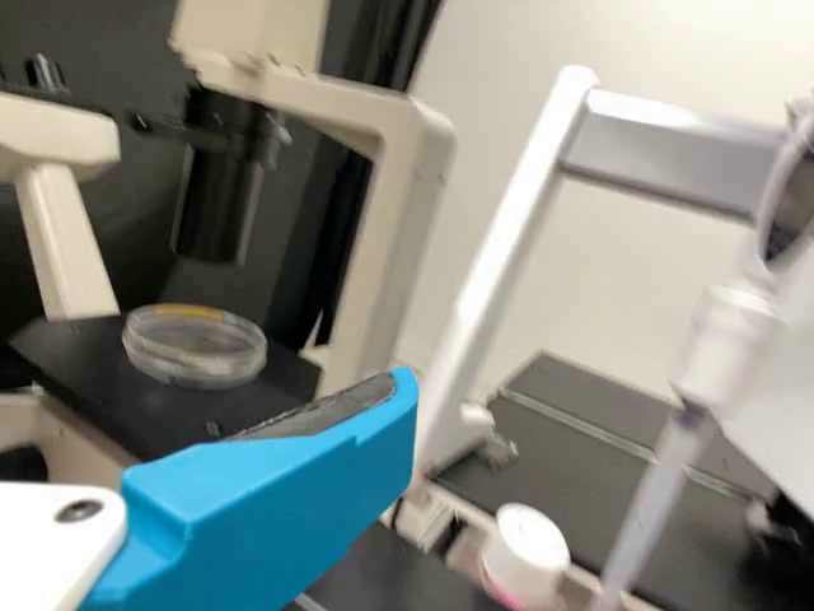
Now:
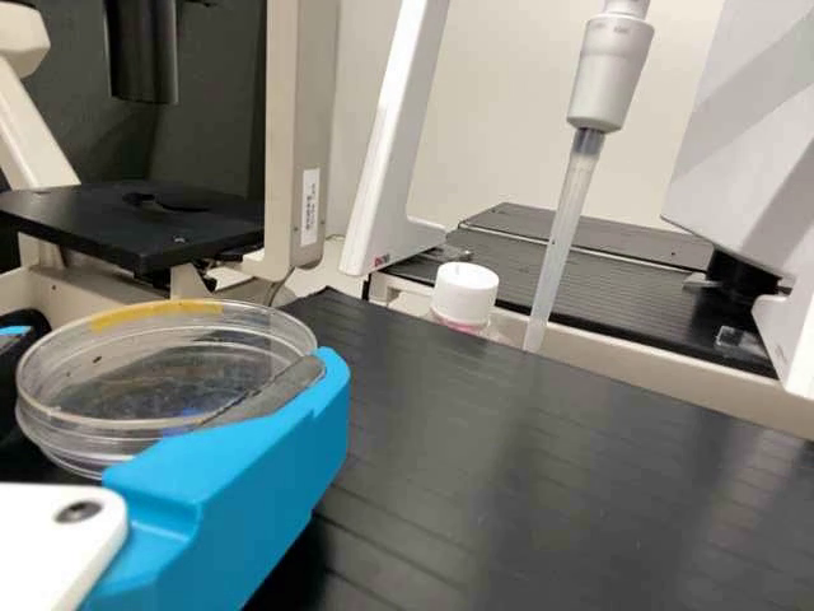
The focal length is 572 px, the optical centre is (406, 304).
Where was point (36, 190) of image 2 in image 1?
[69, 321]
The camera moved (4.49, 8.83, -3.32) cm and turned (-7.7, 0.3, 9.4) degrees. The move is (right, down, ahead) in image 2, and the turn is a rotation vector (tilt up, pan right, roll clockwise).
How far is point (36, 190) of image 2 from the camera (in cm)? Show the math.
In image 1: (69, 321)
Lens distortion: small
Without the rotation = (69, 321) rotated by (7.7, -0.3, -9.4) degrees = (66, 300)
Shift in y = 300 - 190 = 110 px
Pixels from centre = 300 - 304 = -4 px
Depth = (focal length * move down - pixels from centre * move ahead) / shift = (572 * 8.83 - (-4) * (-3.32)) / 110 = (5050.76 - 13.28) / 110 = 5037.48 / 110 = 45.8 cm
